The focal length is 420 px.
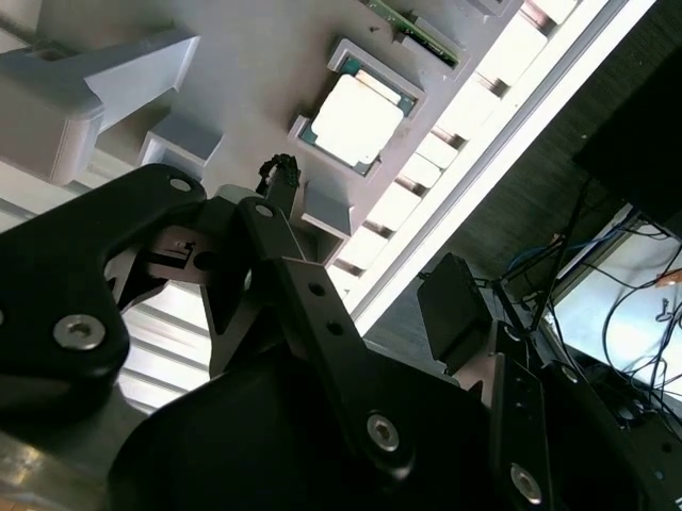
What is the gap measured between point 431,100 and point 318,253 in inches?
4.71

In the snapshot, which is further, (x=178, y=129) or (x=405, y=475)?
(x=178, y=129)

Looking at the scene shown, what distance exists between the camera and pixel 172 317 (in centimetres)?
34.7

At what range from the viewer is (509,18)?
0.747 ft

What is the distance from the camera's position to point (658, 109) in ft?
3.275

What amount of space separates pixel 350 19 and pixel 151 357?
312mm

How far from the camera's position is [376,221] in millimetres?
304

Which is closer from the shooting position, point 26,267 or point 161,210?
point 26,267

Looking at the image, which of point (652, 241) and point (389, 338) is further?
point (389, 338)

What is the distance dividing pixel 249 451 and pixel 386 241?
10.25 inches

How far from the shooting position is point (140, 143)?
264mm

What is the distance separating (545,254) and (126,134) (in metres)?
1.178

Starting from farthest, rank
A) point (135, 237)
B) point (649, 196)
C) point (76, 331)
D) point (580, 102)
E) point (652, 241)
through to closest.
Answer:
point (652, 241)
point (580, 102)
point (649, 196)
point (135, 237)
point (76, 331)

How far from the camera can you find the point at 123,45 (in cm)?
16.6

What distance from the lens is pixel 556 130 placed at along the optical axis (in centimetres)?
111.4

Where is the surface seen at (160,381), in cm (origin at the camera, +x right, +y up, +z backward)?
(-16.6, -12.0, -38.8)

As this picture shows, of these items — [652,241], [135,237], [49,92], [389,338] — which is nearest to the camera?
[135,237]

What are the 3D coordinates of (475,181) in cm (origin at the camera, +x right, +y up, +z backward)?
(9.3, 4.8, -28.8)

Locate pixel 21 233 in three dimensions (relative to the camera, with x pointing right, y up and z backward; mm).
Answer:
(-55, 3, -73)

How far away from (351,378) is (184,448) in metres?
0.028

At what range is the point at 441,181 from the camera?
0.944 feet

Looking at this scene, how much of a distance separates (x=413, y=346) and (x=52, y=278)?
156.4 centimetres

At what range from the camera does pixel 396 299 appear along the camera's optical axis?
56.21 inches
